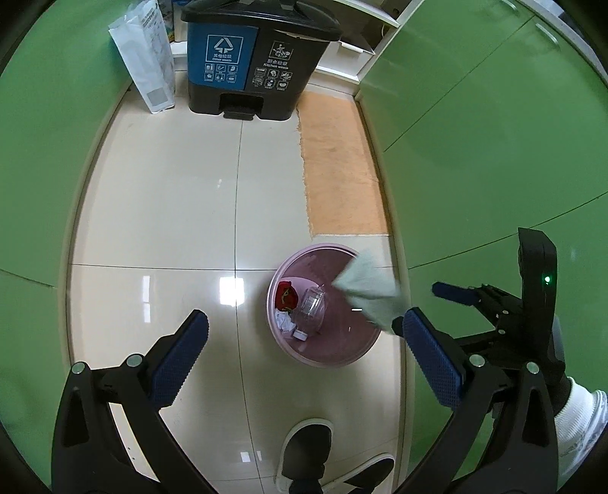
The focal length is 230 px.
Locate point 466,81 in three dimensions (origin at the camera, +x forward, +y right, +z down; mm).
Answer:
(354, 395, -400)

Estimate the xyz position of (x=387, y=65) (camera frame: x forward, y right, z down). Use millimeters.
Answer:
(624, 308, -658)

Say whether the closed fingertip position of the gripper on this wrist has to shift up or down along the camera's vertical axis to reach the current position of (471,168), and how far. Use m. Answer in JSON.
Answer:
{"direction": "up", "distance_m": 0.209}

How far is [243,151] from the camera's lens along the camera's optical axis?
0.631 metres

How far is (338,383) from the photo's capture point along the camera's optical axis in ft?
1.789

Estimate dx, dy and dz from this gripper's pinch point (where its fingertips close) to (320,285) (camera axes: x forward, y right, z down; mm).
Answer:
(425, 40, 59)

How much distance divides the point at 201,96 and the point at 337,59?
0.556 metres

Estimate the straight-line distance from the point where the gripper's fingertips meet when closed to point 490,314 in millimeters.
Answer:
196

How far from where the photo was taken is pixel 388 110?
669 mm

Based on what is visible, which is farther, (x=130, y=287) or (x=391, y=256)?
(x=391, y=256)

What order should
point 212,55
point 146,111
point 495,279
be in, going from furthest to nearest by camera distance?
1. point 146,111
2. point 212,55
3. point 495,279

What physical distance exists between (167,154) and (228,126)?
21.2 cm

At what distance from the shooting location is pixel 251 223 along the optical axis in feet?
1.921

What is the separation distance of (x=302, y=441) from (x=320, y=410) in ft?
0.345

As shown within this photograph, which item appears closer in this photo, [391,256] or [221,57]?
[221,57]

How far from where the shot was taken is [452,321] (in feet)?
1.491

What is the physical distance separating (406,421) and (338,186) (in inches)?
31.71

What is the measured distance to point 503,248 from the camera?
1.105 ft

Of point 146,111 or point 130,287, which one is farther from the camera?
point 146,111

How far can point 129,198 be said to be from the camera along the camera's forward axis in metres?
0.487

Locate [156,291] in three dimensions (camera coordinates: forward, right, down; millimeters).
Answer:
(465, -345, 106)

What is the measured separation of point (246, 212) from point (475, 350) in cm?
56.2

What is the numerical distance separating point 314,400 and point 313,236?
444 mm

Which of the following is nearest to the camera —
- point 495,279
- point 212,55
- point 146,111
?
point 495,279

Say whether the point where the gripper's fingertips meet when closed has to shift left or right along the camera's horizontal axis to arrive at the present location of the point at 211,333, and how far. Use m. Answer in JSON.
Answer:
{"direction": "left", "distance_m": 0.212}

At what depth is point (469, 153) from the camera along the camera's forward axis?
400mm

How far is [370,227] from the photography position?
70.6 cm
